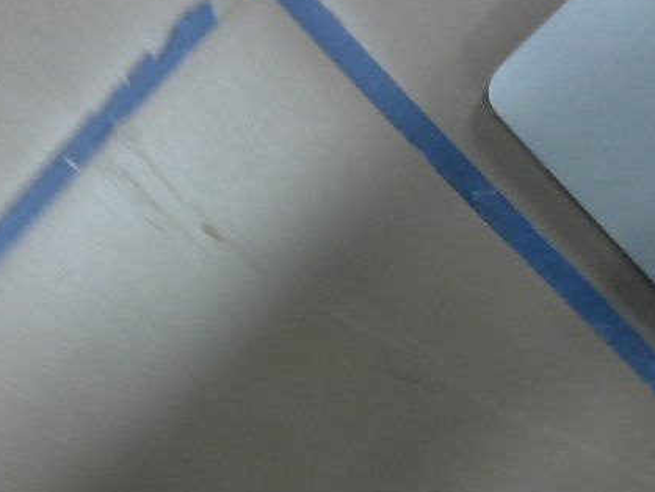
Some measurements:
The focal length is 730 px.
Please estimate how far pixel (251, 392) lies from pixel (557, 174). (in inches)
5.0 in
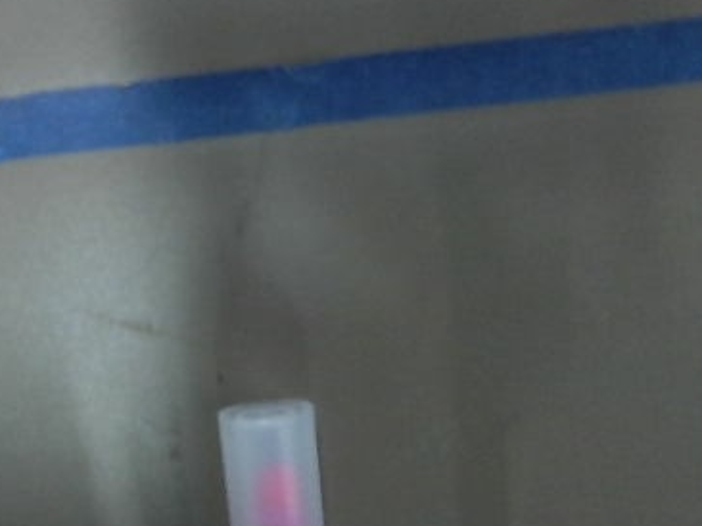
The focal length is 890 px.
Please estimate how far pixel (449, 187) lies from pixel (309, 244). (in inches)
1.0 in
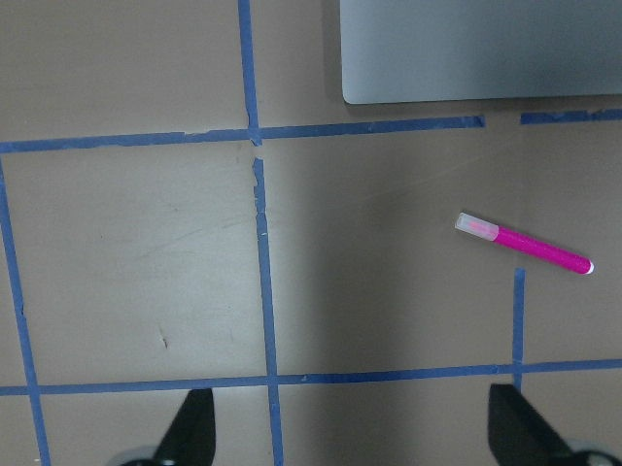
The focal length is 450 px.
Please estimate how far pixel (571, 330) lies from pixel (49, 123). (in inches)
20.8 in
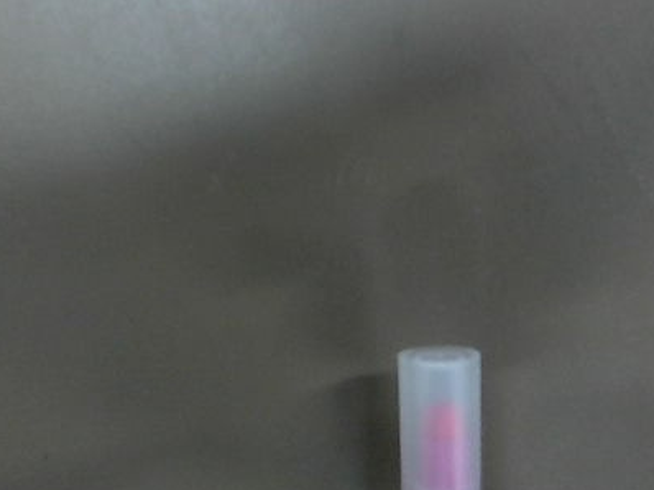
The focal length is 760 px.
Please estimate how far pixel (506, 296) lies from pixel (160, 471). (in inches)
3.4 in
